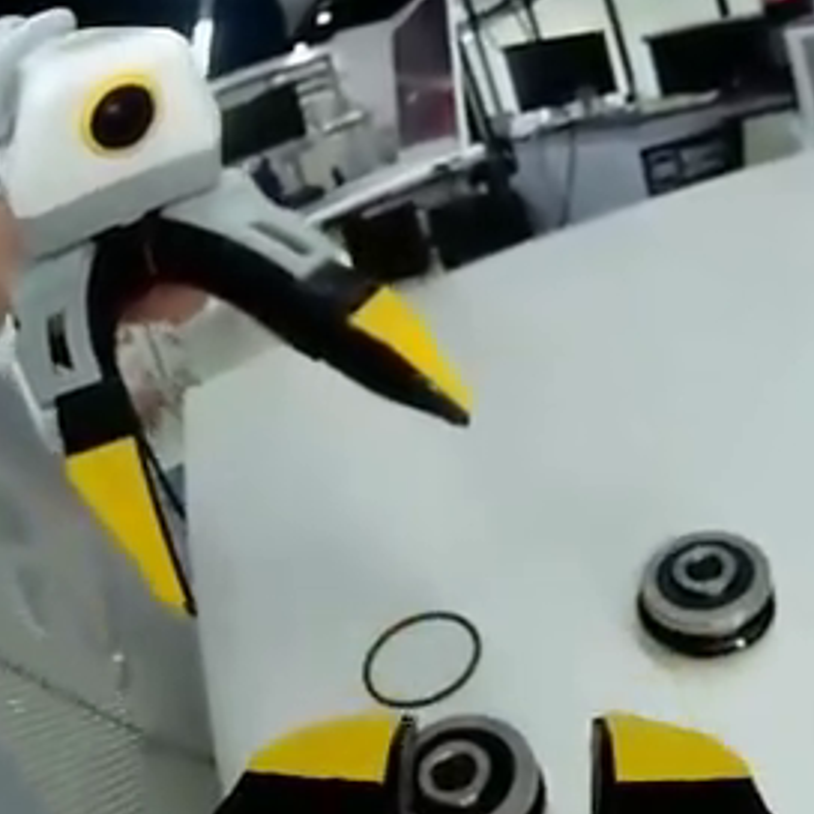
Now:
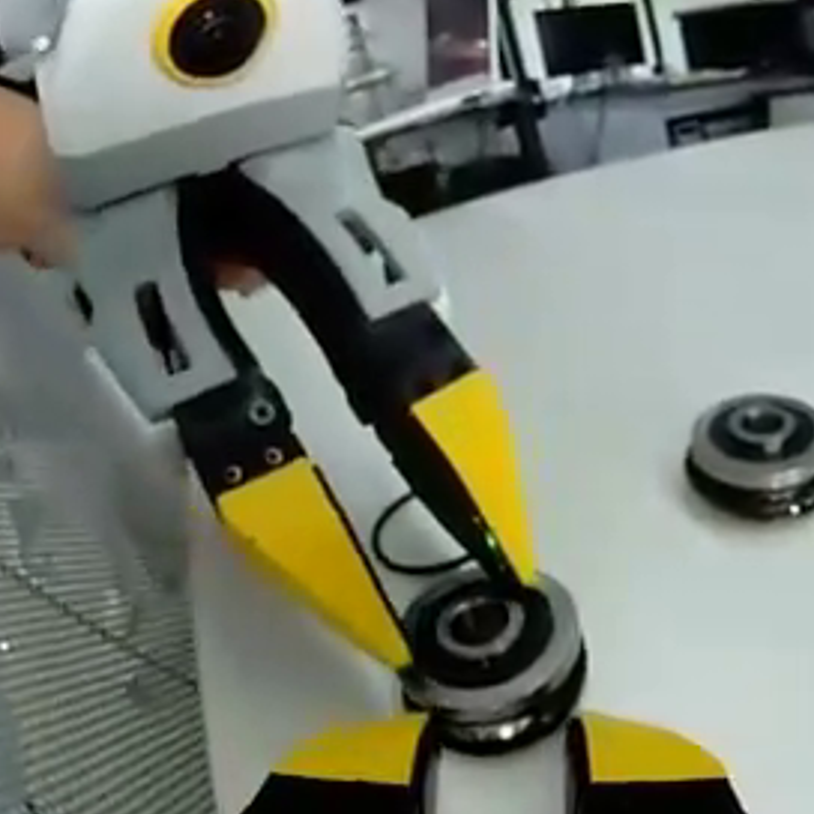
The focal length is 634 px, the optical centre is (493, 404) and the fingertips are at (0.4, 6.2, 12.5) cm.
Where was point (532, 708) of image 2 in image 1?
out of view
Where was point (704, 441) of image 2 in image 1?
[653, 587]
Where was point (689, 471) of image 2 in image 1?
[641, 613]
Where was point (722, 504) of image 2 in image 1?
[672, 646]
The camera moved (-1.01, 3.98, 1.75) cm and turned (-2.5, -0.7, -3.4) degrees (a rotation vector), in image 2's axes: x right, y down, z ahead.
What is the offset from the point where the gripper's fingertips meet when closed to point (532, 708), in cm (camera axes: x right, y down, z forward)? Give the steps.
Match in image 1: out of view, so can't triangulate
Estimated depth: about 11.4 cm
Right of the camera: about 0.8 cm
Down from the camera: about 6.0 cm
Offset = (right, down, depth) - fingertips = (0.8, 6.0, 11.4) - (0.4, 6.2, 12.5) = (0.4, -0.2, -1.1) cm
Between the fingers? yes
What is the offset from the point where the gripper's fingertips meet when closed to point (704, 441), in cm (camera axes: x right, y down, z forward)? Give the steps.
Match in image 1: (653, 587)
Lens distortion: small
Without the rotation = (653, 587) rotated by (2.5, 0.7, 3.4) degrees = (649, 567)
Parallax in y = 567 - 441 = 126 px
Pixels from centre = 567 - 404 = 163 px
Depth = (focal length * move down - pixels from centre * move ahead) / parallax = (634 * 3.98 - 163 * 1.75) / 126 = (2523.32 - 285.25) / 126 = 2238.07 / 126 = 17.8 cm
Right of the camera: about 6.2 cm
Down from the camera: about 1.1 cm
Offset = (right, down, depth) - fingertips = (6.2, 1.1, 17.8) - (0.4, 6.2, 12.5) = (5.8, -5.1, 5.3) cm
Between the fingers? no
